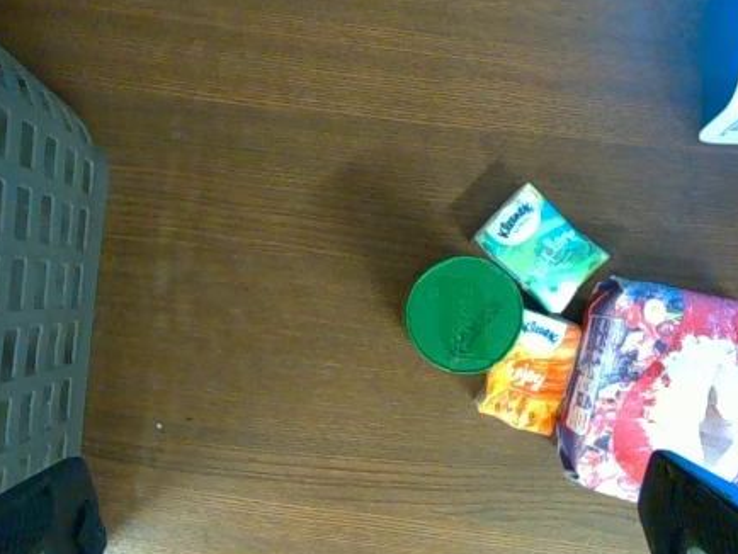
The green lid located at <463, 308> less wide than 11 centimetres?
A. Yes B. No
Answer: A
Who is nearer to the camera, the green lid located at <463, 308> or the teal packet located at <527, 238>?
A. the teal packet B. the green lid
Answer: B
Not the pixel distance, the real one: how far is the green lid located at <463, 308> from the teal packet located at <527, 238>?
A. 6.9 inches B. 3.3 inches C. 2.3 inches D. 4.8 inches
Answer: B
